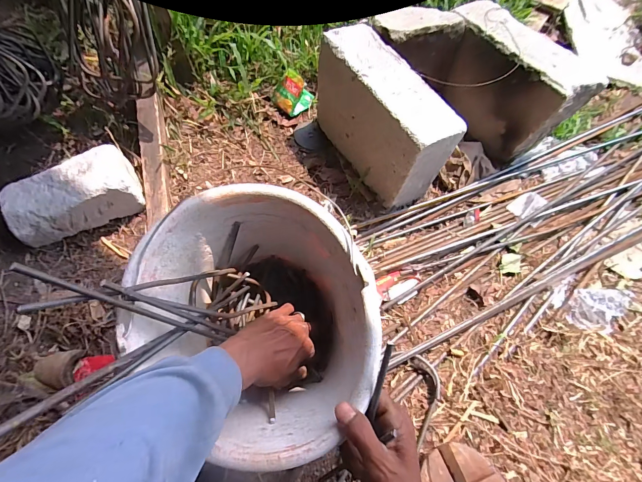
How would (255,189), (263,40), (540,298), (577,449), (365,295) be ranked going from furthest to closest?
1. (263,40)
2. (540,298)
3. (577,449)
4. (255,189)
5. (365,295)

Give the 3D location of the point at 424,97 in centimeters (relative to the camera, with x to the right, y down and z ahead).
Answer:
(16.4, -22.8, 51.8)

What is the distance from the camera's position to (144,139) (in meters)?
0.61

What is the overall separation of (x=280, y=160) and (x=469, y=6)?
492mm

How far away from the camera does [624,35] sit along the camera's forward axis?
87.1 centimetres

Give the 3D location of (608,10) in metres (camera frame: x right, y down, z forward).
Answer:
(0.815, -0.652, 0.922)

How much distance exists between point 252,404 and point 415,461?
20.4 centimetres

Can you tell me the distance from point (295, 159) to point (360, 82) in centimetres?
21.3

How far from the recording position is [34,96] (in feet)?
1.66

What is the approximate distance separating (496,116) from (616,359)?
0.47 meters

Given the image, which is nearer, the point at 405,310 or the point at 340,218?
the point at 405,310

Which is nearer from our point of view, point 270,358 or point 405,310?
point 270,358

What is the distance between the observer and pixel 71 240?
0.57 metres

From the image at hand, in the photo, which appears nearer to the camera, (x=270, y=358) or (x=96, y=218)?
(x=270, y=358)

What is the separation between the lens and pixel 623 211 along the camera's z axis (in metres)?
0.63

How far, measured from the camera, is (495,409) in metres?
0.46

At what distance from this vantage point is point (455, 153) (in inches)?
26.89

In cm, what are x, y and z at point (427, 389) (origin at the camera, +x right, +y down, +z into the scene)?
(15.5, 21.7, 47.5)

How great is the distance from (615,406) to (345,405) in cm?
43.3

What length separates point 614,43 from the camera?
0.85 m

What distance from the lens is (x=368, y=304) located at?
335mm

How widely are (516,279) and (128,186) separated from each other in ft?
2.24

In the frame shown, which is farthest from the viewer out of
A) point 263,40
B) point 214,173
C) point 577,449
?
point 263,40
